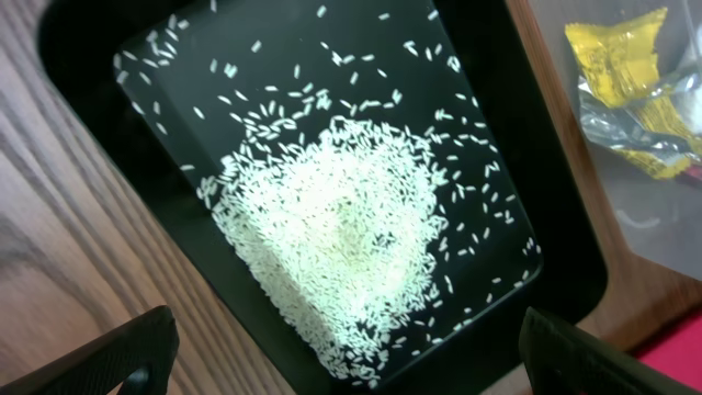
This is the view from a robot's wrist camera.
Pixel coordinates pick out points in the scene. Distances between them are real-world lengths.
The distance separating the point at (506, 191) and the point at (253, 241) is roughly 16.0 cm.
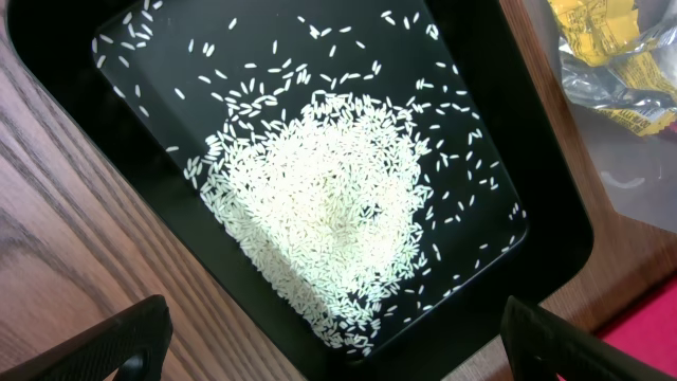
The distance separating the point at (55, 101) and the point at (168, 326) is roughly 10.1 cm.
